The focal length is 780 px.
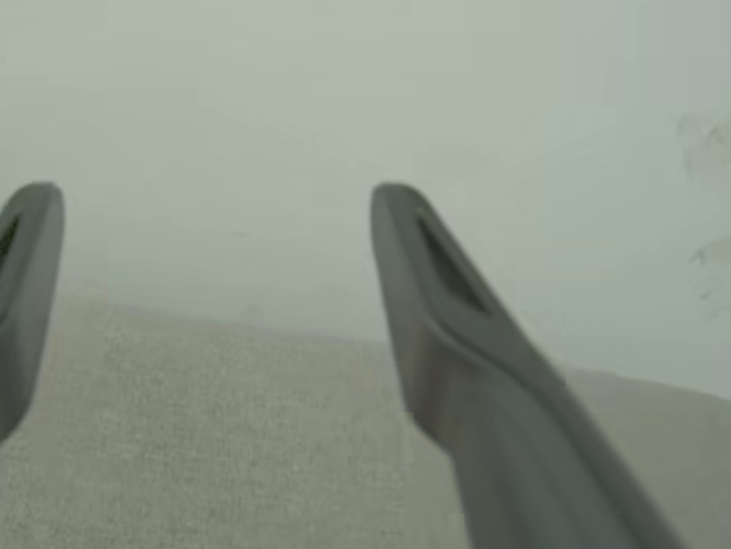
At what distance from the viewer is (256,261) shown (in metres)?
0.625

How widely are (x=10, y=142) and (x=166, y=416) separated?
317 mm

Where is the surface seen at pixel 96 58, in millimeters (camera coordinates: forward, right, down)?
(538, -198, -160)

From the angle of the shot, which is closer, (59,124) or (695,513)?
(695,513)

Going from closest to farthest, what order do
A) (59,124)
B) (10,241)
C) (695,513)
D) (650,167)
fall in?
1. (10,241)
2. (695,513)
3. (59,124)
4. (650,167)

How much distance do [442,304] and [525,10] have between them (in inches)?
20.33

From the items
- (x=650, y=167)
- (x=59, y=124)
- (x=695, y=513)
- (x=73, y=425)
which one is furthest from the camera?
(x=650, y=167)

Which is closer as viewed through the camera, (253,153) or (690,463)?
(690,463)

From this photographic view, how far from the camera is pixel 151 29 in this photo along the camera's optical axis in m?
0.534

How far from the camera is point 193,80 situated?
1.816 feet

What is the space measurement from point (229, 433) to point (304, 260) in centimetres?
28.2

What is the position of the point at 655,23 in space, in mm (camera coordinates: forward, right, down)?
(571, 202, -178)

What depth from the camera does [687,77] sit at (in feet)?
1.941

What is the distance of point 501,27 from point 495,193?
12.6cm

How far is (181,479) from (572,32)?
41.7 centimetres

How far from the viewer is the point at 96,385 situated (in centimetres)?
36.8

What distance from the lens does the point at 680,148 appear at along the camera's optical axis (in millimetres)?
616

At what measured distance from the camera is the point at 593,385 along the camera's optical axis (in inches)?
19.89

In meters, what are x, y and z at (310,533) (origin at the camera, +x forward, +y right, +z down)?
(0.322, -0.023, 0.101)

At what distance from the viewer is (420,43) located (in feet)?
1.837

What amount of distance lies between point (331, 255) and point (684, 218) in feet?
0.877

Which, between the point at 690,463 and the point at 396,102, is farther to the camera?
the point at 396,102

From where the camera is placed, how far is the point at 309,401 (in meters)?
0.399
